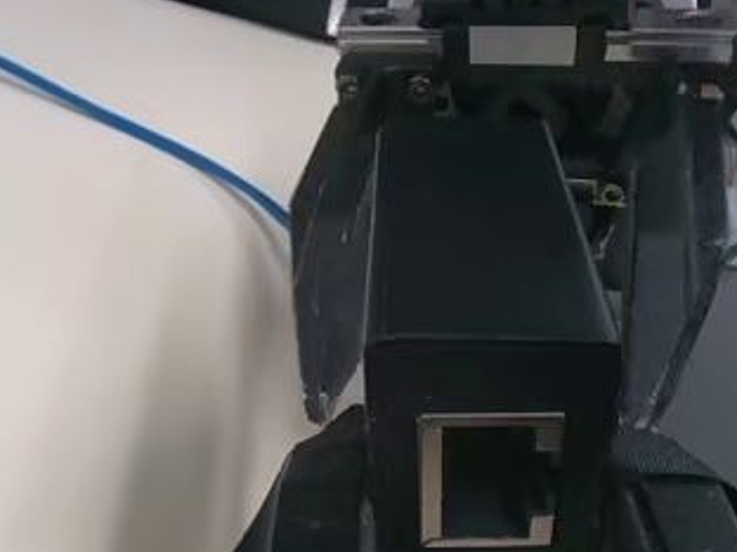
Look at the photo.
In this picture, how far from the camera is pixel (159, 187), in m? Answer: ~0.404m.
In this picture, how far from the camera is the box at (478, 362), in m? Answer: ~0.074m.
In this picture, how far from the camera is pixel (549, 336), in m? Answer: ~0.074m.
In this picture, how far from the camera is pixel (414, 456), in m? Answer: ~0.078m.
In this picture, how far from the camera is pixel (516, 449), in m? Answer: ~0.077m.
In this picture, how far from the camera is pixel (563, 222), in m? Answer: ~0.093m.
